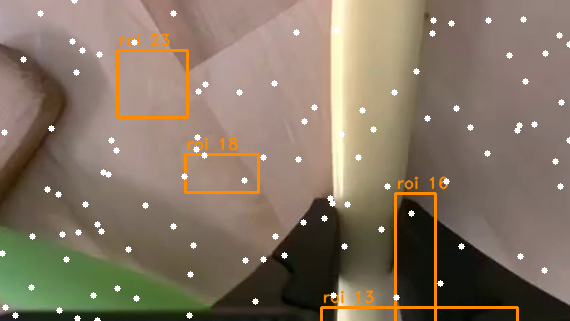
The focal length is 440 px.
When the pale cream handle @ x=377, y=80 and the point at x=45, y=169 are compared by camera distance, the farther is the point at x=45, y=169.
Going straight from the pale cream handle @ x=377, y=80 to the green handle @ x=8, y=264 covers 0.089 m.
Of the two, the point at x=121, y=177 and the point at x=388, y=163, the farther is the point at x=121, y=177.
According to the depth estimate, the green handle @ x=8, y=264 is 0.102 m from the camera.
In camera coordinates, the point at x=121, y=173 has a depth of 0.117 m.
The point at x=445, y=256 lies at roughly 0.074 m from the camera.
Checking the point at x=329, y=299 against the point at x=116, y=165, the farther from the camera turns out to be the point at x=116, y=165.
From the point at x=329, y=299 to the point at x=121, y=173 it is 0.070 m.
